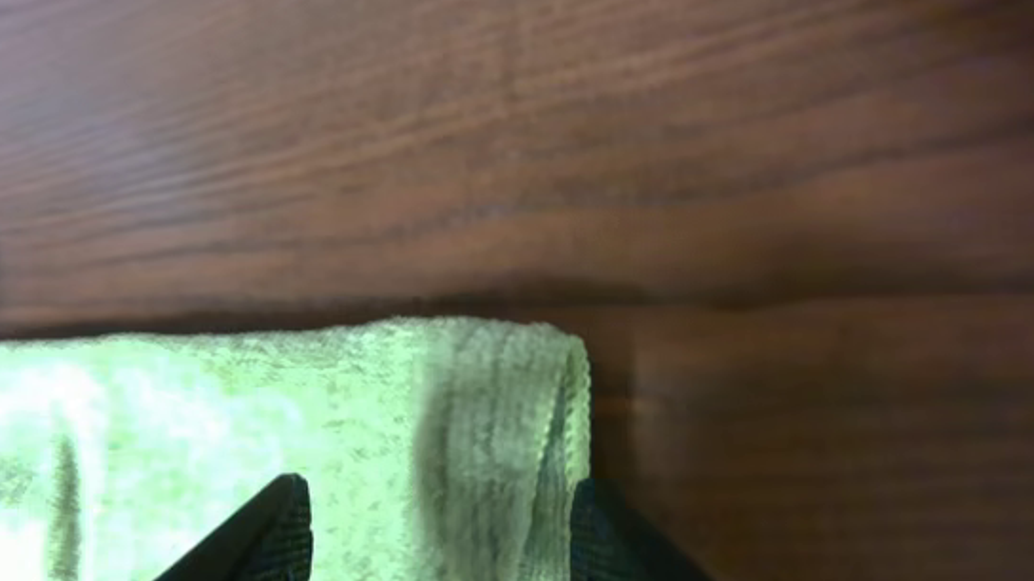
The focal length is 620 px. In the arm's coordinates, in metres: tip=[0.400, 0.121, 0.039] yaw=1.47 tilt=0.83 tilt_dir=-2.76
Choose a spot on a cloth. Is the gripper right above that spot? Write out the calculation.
Cloth: pixel (48, 462)
Spot straight below the gripper: (509, 517)
Gap right in the image ≈ -0.145 m
Gap up in the image ≈ 0.010 m
Image right, in the arm's axes = (cos(yaw), sin(yaw)) = (cos(1.47), sin(1.47)) = (0.101, 0.995)
Image up, in the arm's axes = (-sin(yaw), cos(yaw)) = (-0.995, 0.101)
Move = gap right × image right + gap up × image up = -0.145 × (0.101, 0.995) + 0.010 × (-0.995, 0.101) = (-0.025, -0.143) m
Goal = tip + move = (0.400, 0.121) + (-0.025, -0.143) = (0.375, -0.022) m
Distance to move = √((-0.025)² + (-0.143)²) = 0.145 m
Lined up (within 0.02 m)? 0.145 ≥ 0.02, so no
